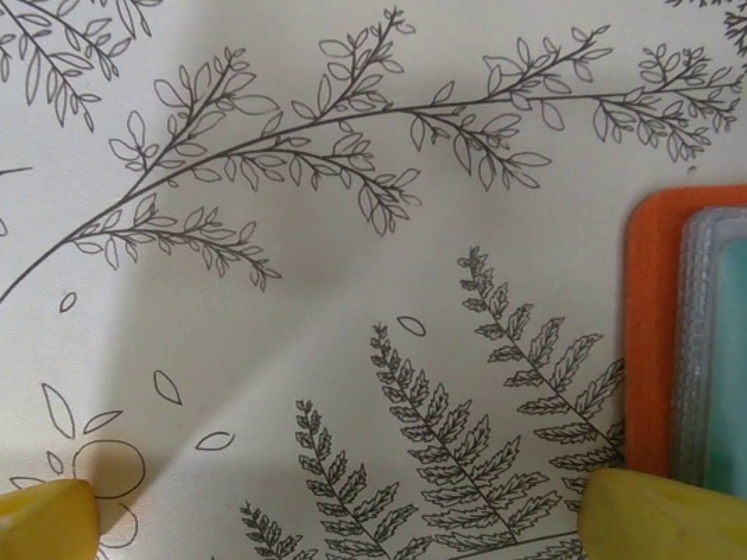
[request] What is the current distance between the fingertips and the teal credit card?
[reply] I estimate 2.5 inches.
